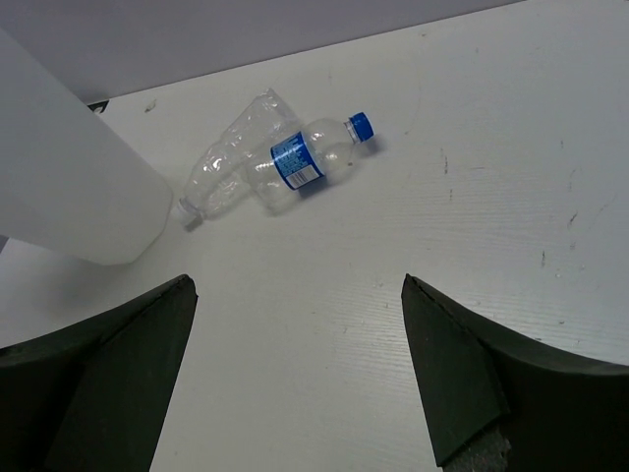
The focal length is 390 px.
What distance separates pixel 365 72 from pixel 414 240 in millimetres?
262

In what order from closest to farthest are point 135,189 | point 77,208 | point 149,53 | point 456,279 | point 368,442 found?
point 368,442 < point 456,279 < point 77,208 < point 135,189 < point 149,53

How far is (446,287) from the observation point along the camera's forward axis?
34.9 centimetres

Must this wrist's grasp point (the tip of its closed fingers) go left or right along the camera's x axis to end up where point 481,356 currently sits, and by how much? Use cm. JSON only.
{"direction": "right", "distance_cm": 4.1}

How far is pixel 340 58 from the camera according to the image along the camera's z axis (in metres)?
0.547

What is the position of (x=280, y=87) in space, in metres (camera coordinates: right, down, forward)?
(-0.052, -0.233, 0.578)

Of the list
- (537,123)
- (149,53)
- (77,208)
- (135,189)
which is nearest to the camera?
(537,123)

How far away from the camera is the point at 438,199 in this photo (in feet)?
1.278

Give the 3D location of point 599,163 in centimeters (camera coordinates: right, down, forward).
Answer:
(25.2, -6.9, 33.7)

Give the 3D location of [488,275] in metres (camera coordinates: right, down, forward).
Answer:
(0.154, 0.030, 0.338)

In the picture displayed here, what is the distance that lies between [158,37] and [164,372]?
666 mm

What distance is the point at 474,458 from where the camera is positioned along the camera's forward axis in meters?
0.083

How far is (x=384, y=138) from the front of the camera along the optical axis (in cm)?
45.3

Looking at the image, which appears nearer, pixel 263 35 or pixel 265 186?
pixel 265 186

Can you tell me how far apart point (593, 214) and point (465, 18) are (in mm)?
303

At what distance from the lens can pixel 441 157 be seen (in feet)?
1.340

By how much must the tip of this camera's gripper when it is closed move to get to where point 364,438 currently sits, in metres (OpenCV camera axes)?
(0.048, 0.150, 0.176)

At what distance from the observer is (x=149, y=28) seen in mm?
611

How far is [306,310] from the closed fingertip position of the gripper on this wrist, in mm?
258

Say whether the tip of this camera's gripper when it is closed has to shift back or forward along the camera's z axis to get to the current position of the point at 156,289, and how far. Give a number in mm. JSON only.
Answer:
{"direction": "back", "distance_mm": 25}

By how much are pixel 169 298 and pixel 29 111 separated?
0.386 metres

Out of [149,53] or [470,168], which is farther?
[149,53]

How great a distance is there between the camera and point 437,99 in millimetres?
443

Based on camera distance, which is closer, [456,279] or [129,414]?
[129,414]

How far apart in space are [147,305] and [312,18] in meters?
0.540

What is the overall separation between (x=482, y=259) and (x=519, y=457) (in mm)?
300

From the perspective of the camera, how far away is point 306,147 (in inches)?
16.61
